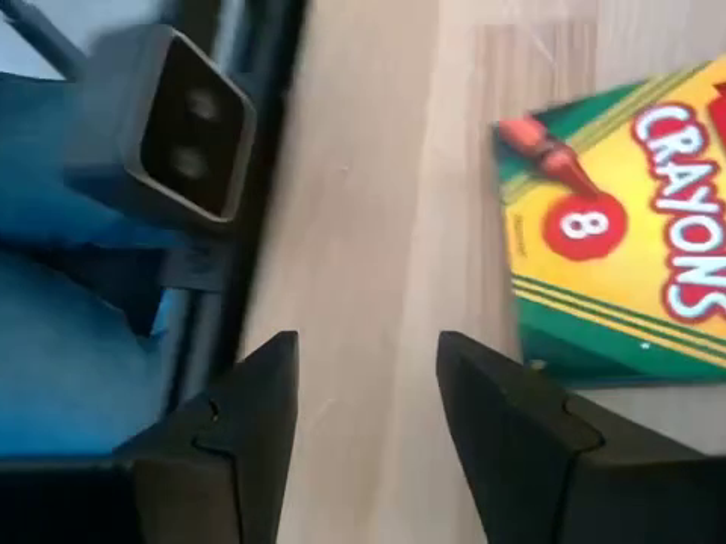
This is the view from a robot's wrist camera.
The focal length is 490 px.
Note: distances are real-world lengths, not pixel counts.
The distance separating the spot at (301, 340) and the spot at (99, 227) is roughly 44.9 centimeters.
The direct distance between the spot at (103, 309) and the spot at (466, 374) works out to 54.4 centimeters.
A string stretched from the spot at (38, 443) to the spot at (386, 482) would measure 48.1 centimeters.
The spot at (310, 488) appears at a camera distance of 13.5 centimeters.
The distance from the camera to the spot at (103, 309) is 53.5 centimeters.
Along the camera's viewing axis, the spot at (99, 227) is 50.3 centimeters out.
